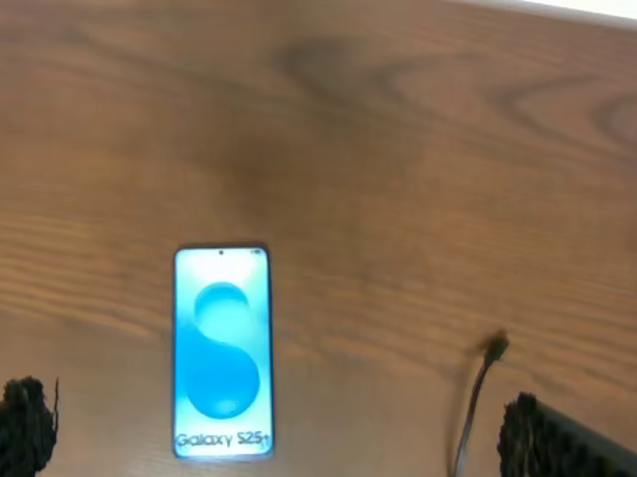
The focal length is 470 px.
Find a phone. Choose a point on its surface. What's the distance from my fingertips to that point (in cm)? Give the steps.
Where the fingertips would meet: at (271, 424), depth: about 9.5 cm
Phone: at (223, 332), depth: about 35.8 cm
Forward = object depth - fingertip depth = 35.8 - 9.5 = 26.3 cm
Right of the fingertips: about -3.9 cm
Down from the fingertips: about 2.2 cm
Total distance = sqrt(forward^2 + right^2 + down^2) = sqrt(26.3^2 + (-3.9)^2 + 2.2^2) = 26.7 cm
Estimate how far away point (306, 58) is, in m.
0.410
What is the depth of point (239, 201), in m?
0.384
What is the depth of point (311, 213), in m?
0.386
